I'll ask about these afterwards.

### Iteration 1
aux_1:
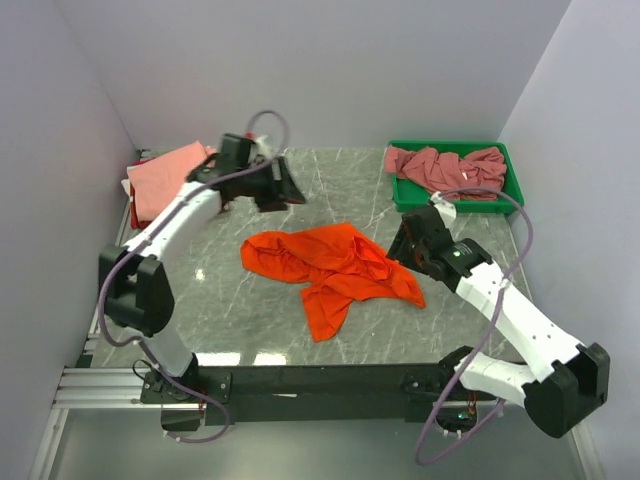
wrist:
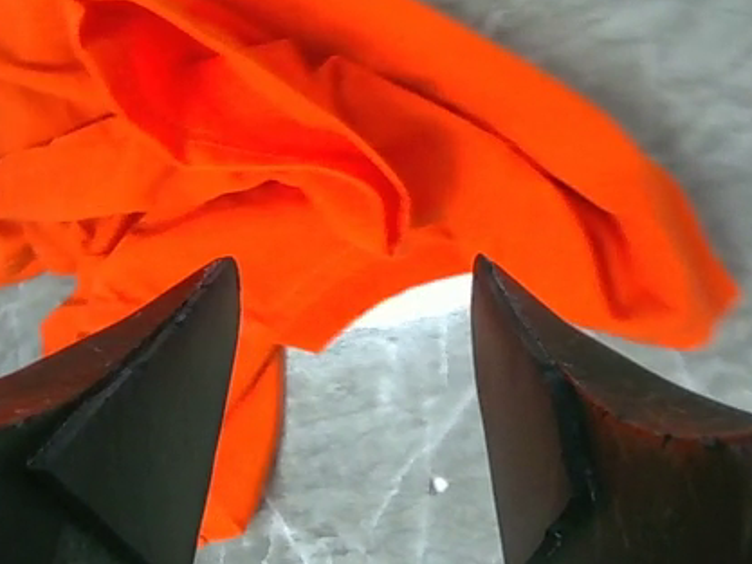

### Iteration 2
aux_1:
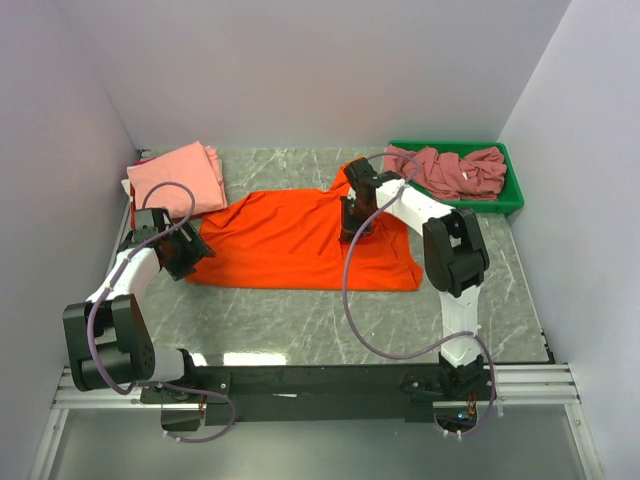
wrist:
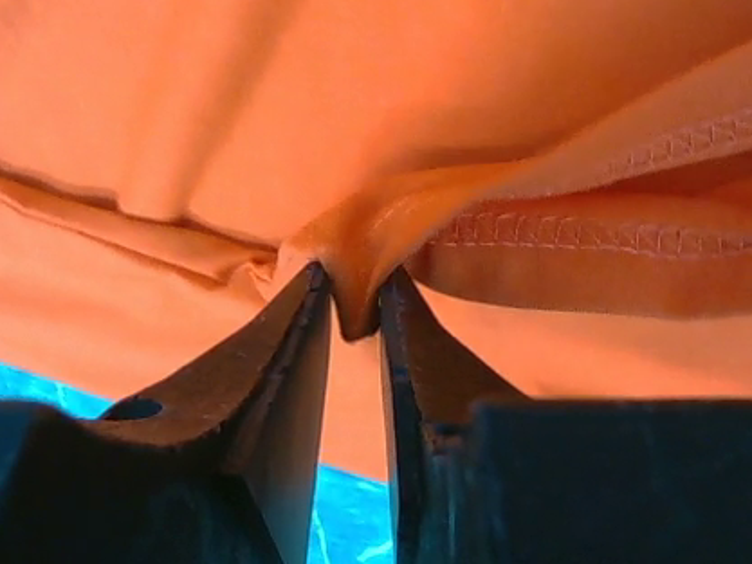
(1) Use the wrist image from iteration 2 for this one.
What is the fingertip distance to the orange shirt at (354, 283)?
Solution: 6 millimeters
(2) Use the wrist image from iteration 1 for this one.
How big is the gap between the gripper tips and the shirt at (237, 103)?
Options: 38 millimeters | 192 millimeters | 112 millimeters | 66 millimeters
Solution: 112 millimeters
